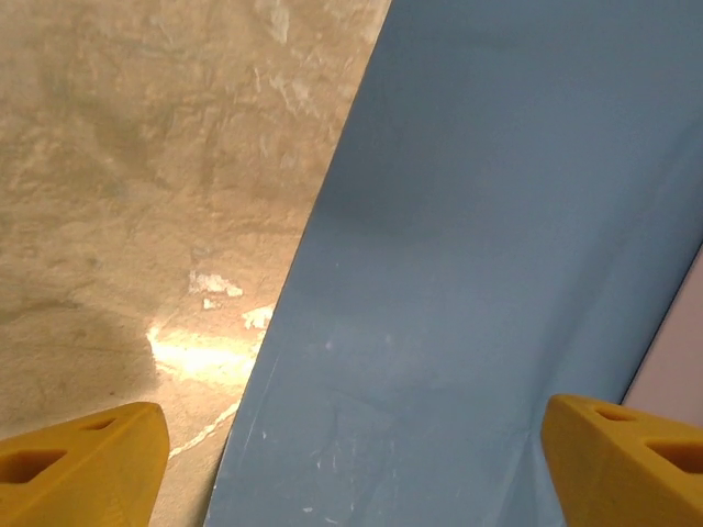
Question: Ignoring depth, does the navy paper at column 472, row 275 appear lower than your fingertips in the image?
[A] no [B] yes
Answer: A

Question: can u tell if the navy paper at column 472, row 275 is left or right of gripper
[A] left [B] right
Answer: B

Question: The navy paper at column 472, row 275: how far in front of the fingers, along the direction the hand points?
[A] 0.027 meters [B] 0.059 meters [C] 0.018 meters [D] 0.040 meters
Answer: B

